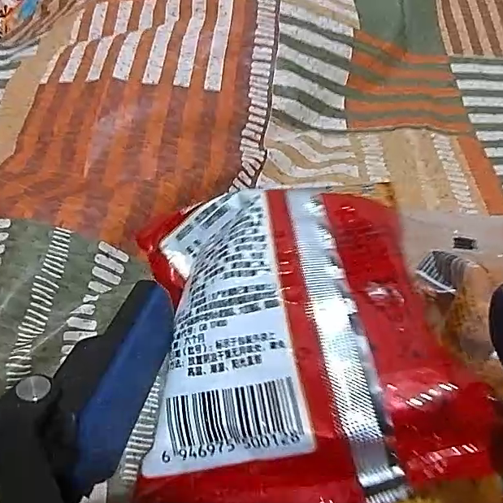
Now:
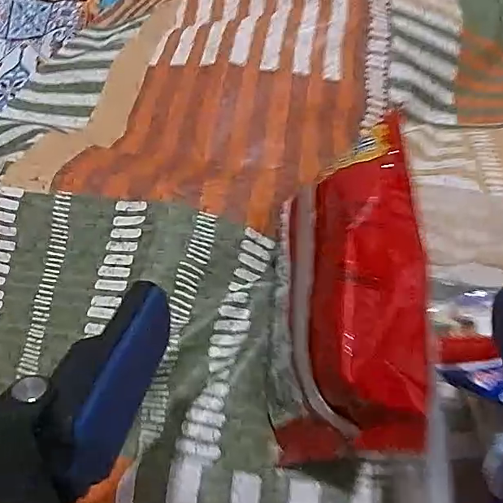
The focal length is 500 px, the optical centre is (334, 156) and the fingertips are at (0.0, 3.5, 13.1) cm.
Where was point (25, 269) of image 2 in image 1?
out of view
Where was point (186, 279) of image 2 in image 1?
[41, 292]
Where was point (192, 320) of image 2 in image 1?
[45, 331]
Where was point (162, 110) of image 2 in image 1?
[48, 128]
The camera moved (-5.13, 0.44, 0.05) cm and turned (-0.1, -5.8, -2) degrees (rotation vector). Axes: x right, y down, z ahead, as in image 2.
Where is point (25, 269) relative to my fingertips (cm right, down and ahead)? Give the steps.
Same point in image 1: out of view, so can't triangulate
Depth ~ 20.5 cm
Right of the camera ~ -15.0 cm
Down from the camera ~ 5.5 cm
Offset = (right, down, depth) - fingertips = (-15.0, 5.5, 20.5) - (0.0, 3.5, 13.1) = (-15.0, 2.0, 7.4) cm
Between the fingers? no
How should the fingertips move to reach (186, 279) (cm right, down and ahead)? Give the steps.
Same point in image 1: (41, 292)
Lens distortion: too large to triangulate
Depth ~ 20.4 cm
Right of the camera ~ -6.3 cm
Down from the camera ~ 5.3 cm
Offset = (right, down, depth) - fingertips = (-6.3, 5.3, 20.4) - (0.0, 3.5, 13.1) = (-6.3, 1.8, 7.3) cm
Between the fingers? no
